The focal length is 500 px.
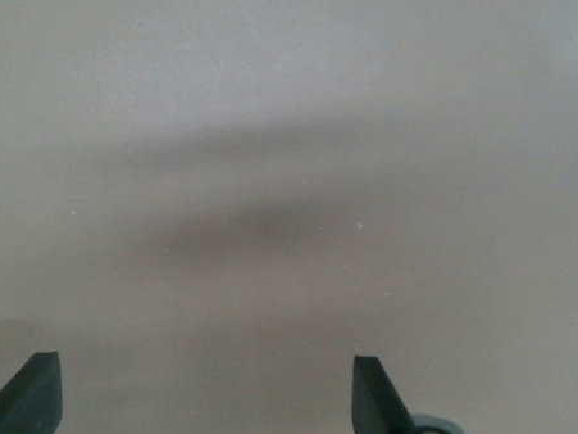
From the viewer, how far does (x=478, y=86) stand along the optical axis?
498mm

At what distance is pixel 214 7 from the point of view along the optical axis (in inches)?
17.77

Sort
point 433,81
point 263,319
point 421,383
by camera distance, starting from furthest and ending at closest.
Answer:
1. point 421,383
2. point 263,319
3. point 433,81

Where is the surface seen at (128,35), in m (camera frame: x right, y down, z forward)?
(-0.151, -0.172, 0.447)

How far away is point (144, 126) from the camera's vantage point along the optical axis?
468 millimetres

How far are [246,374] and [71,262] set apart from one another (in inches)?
8.64

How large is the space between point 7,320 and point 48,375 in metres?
0.429

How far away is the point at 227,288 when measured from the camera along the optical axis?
51.6cm

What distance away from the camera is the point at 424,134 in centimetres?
50.3

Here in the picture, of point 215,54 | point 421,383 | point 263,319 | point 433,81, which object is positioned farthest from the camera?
point 421,383

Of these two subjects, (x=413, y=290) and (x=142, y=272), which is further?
(x=413, y=290)

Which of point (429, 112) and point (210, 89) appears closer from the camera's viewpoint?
point (210, 89)

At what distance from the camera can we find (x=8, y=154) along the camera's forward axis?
459mm

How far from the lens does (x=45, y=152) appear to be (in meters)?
0.463

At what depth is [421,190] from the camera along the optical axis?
1.694 ft

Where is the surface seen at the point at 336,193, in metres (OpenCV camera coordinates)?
(0.047, -0.025, 0.507)

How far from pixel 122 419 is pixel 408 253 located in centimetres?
35.5

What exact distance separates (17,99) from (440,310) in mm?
481

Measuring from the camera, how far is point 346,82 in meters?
0.482

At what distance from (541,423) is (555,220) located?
0.768 ft

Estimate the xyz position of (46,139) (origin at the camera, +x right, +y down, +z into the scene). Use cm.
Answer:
(-23.6, -7.5, 46.0)

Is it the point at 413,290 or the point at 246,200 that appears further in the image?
the point at 413,290

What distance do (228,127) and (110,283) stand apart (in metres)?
0.200
